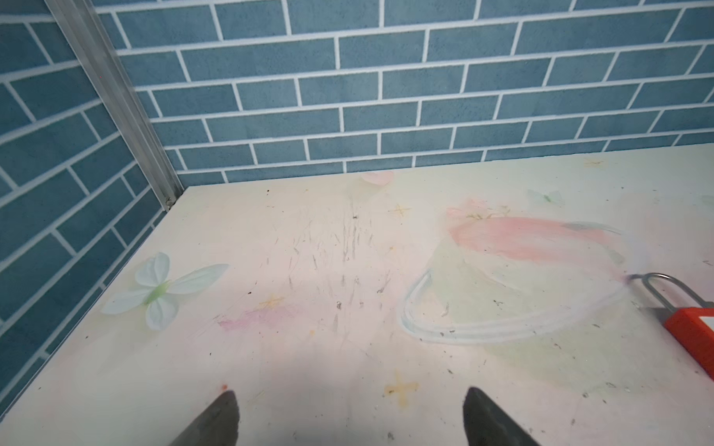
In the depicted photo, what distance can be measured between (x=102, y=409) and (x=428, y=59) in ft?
1.67

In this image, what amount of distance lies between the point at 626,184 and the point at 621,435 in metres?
0.35

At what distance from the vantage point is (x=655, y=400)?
17.1 cm

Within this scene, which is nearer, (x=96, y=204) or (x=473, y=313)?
(x=473, y=313)

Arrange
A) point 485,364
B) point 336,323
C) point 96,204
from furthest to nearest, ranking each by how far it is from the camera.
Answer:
point 96,204
point 336,323
point 485,364

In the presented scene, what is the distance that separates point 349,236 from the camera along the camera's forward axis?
1.051ft

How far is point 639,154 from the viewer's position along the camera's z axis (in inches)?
17.61

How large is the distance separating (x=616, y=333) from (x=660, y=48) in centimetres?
44.2

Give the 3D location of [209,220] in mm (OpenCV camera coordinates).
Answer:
(-205, -2, 359)

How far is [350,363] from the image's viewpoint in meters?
0.20

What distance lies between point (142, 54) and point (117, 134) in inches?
4.40

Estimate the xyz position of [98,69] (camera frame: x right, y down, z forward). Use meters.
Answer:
(-0.339, -0.187, 0.353)

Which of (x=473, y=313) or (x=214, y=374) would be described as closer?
(x=214, y=374)

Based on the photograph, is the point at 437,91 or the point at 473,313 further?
the point at 437,91

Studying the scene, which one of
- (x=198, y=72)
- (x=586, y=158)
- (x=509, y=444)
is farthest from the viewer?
(x=586, y=158)

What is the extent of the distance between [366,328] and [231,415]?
152 mm

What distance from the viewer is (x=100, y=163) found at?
353mm

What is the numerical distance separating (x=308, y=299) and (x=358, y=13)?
352mm

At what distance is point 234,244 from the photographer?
31.8 centimetres

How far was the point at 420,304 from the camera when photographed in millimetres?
237

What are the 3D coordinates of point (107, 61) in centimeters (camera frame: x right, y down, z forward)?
(-33.1, -19.9, 35.9)

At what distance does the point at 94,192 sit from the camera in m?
0.34

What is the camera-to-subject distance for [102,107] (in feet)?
1.22
